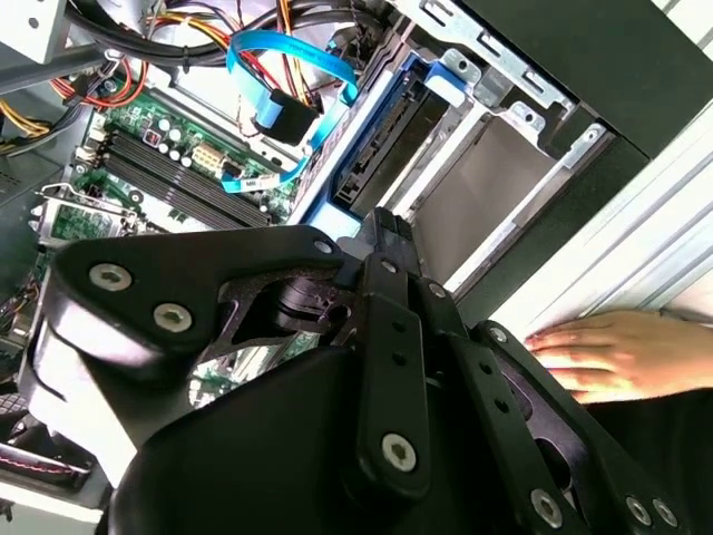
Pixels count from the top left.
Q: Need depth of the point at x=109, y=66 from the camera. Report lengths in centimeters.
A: 28.5 cm
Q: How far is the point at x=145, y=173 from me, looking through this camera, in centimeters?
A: 33.5 cm
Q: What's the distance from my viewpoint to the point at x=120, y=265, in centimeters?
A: 7.5 cm
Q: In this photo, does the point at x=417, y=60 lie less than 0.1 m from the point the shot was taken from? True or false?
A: false
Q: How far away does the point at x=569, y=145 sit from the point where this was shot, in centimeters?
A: 17.5 cm
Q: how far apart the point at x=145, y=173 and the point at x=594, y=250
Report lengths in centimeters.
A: 38.8 cm
